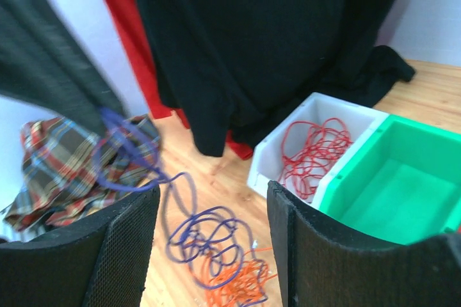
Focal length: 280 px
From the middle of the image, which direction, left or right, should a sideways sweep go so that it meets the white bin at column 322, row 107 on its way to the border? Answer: Right
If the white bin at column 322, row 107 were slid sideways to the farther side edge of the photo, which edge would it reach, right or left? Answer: Left
